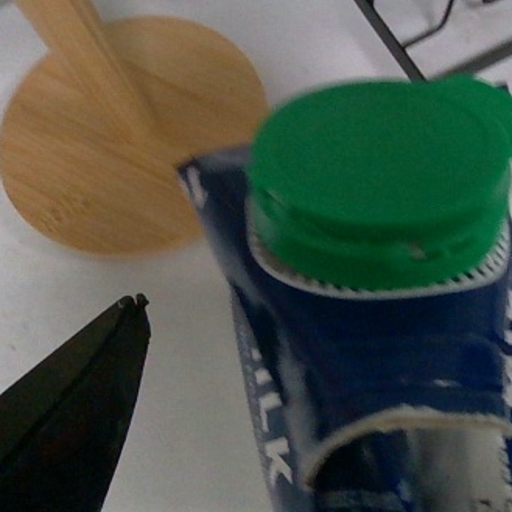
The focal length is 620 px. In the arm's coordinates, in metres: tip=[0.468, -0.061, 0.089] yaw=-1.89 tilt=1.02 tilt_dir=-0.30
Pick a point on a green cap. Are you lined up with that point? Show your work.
Green cap: pixel (382, 178)
Where the gripper would land if it went straight down: (386, 302)
Gap right in the picture ≈ -0.002 m
Gap up in the picture ≈ 0.003 m
Picture right, in the arm's axes = (cos(yaw), sin(yaw)) = (cos(-1.89), sin(-1.89)) = (-0.314, -0.949)
Picture up, in the arm's axes = (-sin(yaw), cos(yaw)) = (0.949, -0.314)
Move = gap right × picture right + gap up × picture up = -0.002 × (-0.314, -0.949) + 0.003 × (0.949, -0.314) = (0.003, 0.001) m
New position = tip + move = (0.468, -0.061) + (0.003, 0.001) = (0.471, -0.060) m
Distance to move = √(0.003² + 0.001²) = 0.003 m
Lined up (within 0.02 m)? 0.003 < 0.02, so yes
